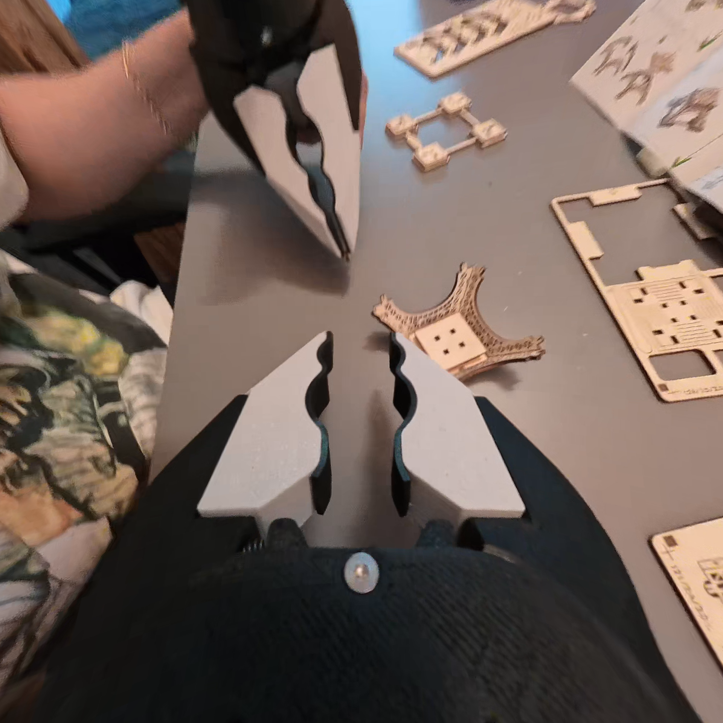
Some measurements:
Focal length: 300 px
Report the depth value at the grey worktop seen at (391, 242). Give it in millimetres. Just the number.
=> 245
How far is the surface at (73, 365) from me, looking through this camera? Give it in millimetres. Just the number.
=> 208
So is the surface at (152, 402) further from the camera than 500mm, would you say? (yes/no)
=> No
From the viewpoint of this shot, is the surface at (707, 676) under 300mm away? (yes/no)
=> Yes
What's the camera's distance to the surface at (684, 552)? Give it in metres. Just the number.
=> 0.138
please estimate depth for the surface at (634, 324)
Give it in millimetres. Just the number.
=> 187
